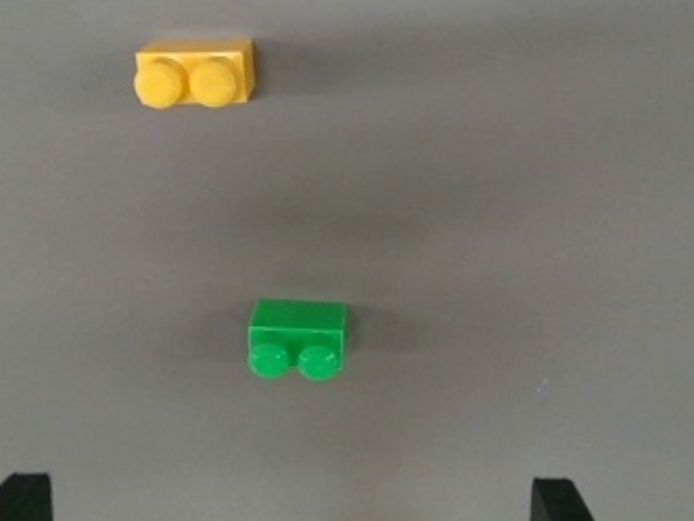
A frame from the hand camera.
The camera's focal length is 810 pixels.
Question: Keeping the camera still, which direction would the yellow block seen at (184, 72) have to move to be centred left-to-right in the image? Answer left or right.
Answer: right

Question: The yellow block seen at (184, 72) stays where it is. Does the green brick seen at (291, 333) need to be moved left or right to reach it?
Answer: left

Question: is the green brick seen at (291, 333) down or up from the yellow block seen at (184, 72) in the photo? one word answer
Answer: down

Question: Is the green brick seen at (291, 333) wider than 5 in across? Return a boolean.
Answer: False

